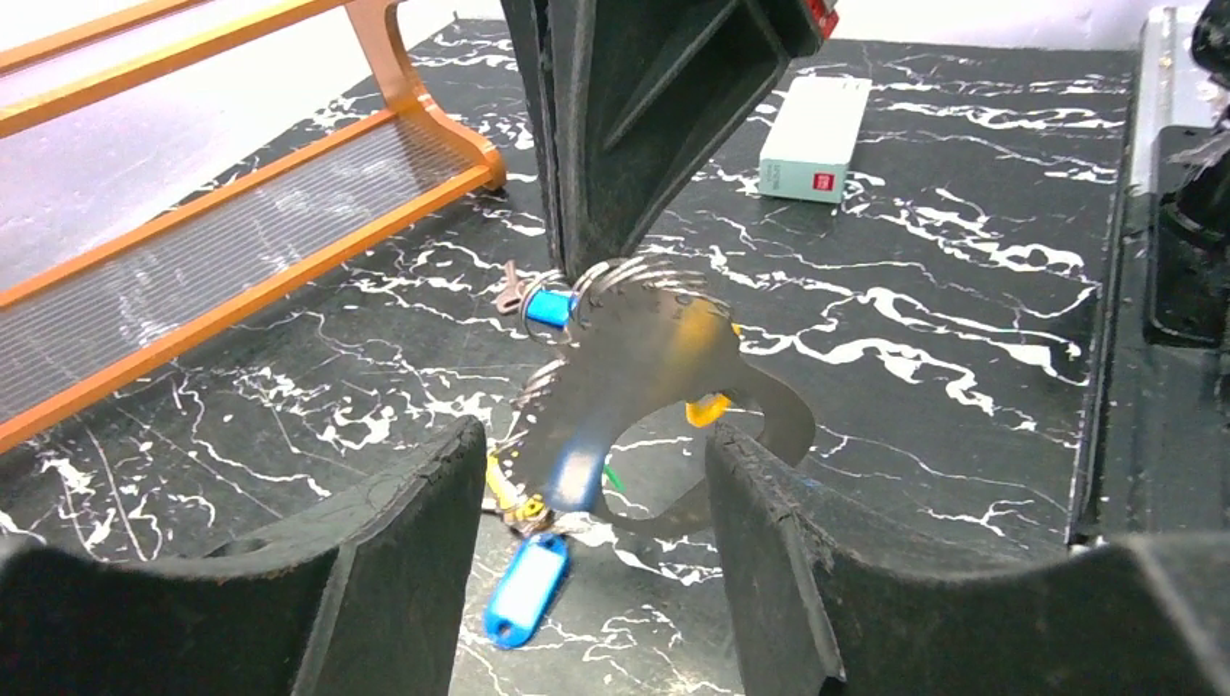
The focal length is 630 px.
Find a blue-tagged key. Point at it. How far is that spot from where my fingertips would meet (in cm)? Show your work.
Where the fingertips would meet: pixel (593, 428), depth ≈ 14.9 cm
Blue-tagged key: pixel (527, 586), depth ≈ 26.7 cm
Ahead = object depth − fingertip depth = 26.7 − 14.9 = 11.8 cm
Right of the fingertips ≈ -3.0 cm
Down from the fingertips ≈ 8.1 cm
Distance = √(ahead² + right² + down²) = √(11.8² + (-3.0)² + 8.1²) = 14.6 cm
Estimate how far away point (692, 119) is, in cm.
16.7
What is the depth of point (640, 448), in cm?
30.9
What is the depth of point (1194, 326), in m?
0.298
